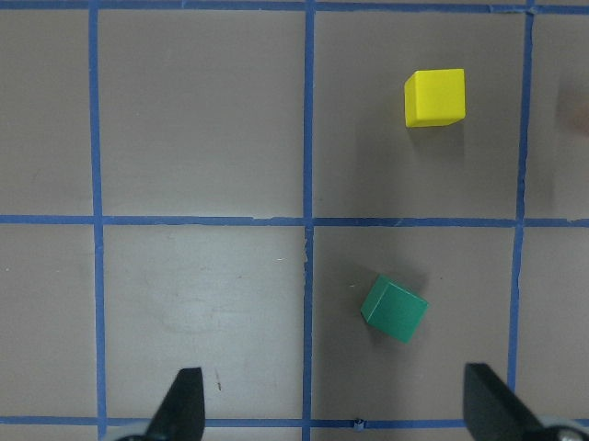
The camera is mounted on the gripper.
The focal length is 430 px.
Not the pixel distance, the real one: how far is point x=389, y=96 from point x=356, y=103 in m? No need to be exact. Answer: 0.04 metres
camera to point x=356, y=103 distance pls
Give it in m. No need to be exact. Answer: 0.48 metres
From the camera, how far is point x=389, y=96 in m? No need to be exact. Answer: 0.48 metres
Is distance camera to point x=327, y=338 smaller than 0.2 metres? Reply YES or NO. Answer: NO
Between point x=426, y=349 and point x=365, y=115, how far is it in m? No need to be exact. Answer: 0.28 metres
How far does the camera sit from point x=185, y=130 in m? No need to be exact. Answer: 0.48 metres
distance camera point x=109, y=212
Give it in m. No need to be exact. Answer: 0.48 metres
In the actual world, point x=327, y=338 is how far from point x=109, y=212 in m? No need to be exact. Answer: 0.29 metres
